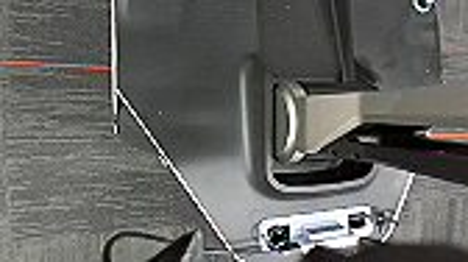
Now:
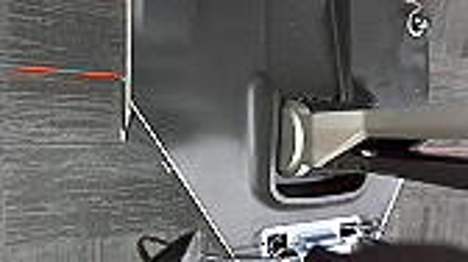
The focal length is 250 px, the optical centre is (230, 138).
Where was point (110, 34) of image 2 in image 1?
[106, 28]
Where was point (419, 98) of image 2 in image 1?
[430, 79]
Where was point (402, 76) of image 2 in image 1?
[409, 56]
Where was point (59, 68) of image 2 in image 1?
[58, 62]
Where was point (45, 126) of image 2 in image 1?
[47, 121]
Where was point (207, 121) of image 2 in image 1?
[197, 107]
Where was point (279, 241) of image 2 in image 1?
[279, 232]
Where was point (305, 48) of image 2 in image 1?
[302, 30]
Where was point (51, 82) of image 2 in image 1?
[51, 76]
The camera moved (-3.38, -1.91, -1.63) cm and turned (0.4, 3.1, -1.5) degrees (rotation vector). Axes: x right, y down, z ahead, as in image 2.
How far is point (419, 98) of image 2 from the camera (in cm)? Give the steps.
Match in image 1: (430, 79)
Lens distortion: small
Without the rotation = (430, 79) rotated by (-0.4, -3.1, 1.5) degrees = (410, 88)
Disparity in y = 88 - 98 = -10 px
Pixels from centre = 88 - 138 = -50 px
Depth = (focal length * move down - pixels from centre * move ahead) / disparity = (250 * (-1.91) - (-50) * (-1.63)) / (-10) = (-477.5 - 81.5) / (-10) = -559 / (-10) = 55.9 cm
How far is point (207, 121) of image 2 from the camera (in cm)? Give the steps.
Match in image 1: (197, 107)
Lens distortion: small
Without the rotation = (197, 107) rotated by (-0.4, -3.1, 1.5) degrees = (184, 107)
Disparity in x = 184 - 207 = -23 px
Pixels from centre = 184 - 230 = -46 px
Depth = (focal length * move right - pixels from centre * move ahead) / disparity = (250 * (-3.38) - (-46) * (-1.63)) / (-23) = (-845 - 74.98) / (-23) = -919.98 / (-23) = 40.0 cm
